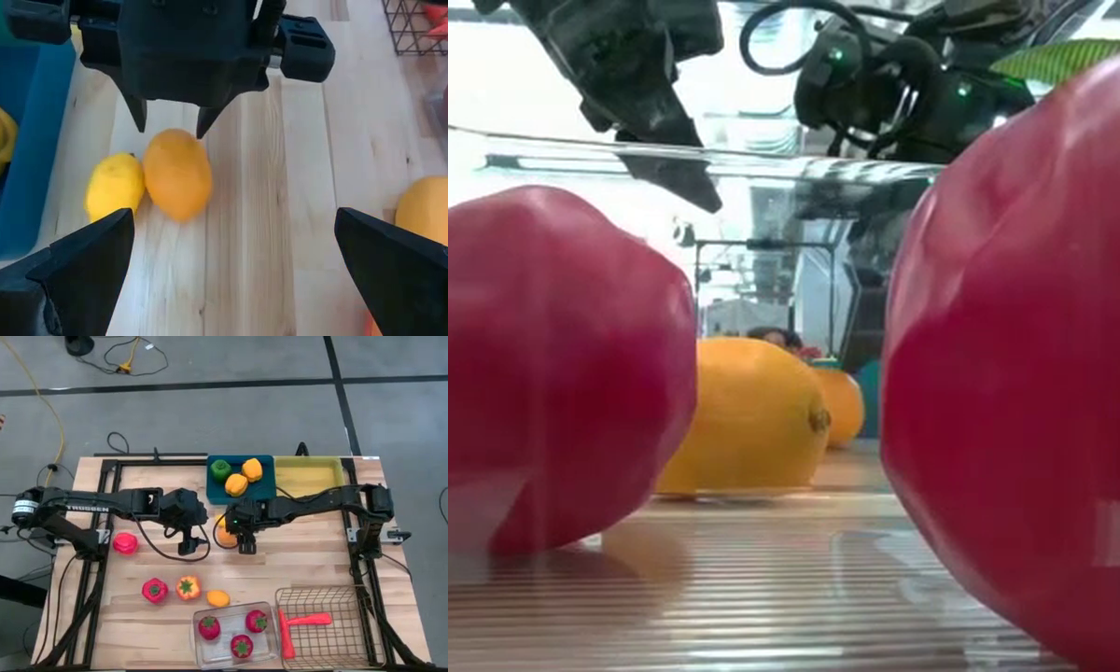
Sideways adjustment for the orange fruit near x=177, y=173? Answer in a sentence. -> The lateral offset of the orange fruit near x=177, y=173 from the gripper fingertips is 3.4 centimetres left.
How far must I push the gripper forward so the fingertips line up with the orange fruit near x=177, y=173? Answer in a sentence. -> Ignoring sideways offset, the orange fruit near x=177, y=173 is ahead of the fingertips along the approach axis by 12.5 centimetres.
